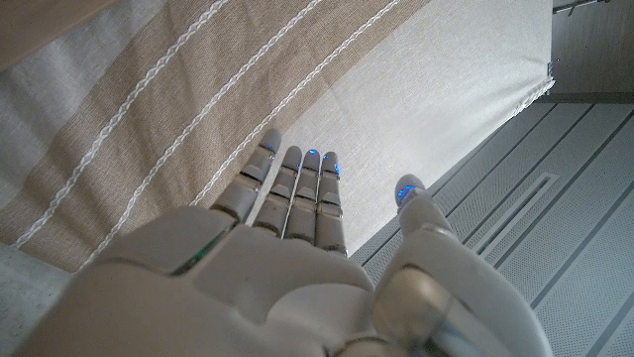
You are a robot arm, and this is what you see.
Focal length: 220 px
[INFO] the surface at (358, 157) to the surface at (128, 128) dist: 55 centimeters
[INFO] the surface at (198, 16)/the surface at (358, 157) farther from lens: the surface at (358, 157)
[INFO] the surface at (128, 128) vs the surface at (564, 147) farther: the surface at (564, 147)
